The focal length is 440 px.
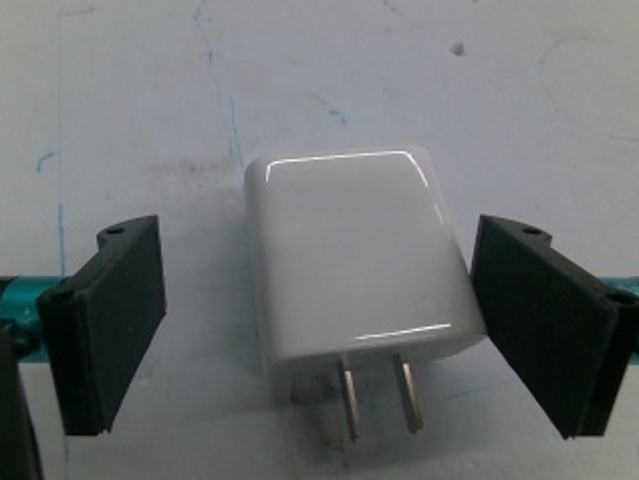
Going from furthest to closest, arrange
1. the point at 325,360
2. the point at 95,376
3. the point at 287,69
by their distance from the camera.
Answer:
1. the point at 287,69
2. the point at 325,360
3. the point at 95,376

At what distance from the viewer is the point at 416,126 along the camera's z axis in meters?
0.148

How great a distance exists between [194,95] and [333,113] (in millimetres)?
47

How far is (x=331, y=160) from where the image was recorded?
110 mm

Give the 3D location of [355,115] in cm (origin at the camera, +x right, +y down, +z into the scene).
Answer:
(1.2, -4.1, 14.7)

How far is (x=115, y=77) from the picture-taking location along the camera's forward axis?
14.3 centimetres

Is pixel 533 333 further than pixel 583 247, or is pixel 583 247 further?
pixel 583 247

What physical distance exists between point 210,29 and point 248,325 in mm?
112

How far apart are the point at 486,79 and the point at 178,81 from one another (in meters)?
0.108

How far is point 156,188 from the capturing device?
12.6 cm

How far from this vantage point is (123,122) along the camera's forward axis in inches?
5.33

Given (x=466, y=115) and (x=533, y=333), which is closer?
(x=533, y=333)

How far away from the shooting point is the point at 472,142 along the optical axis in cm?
14.7

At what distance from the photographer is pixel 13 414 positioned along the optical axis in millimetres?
45

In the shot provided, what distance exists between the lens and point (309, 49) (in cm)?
15.8

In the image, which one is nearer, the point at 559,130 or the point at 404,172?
the point at 404,172

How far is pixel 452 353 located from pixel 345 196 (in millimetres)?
46

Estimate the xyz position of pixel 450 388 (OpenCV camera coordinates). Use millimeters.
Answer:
(32, 37, 111)

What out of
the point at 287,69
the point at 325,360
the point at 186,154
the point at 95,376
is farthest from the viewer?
the point at 287,69

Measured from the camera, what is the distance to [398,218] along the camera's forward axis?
9.7 cm

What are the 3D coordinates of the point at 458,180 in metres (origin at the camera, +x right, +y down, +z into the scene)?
(0.042, -0.018, 0.140)

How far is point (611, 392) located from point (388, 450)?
1.97 inches

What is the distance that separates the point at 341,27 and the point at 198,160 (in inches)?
3.12
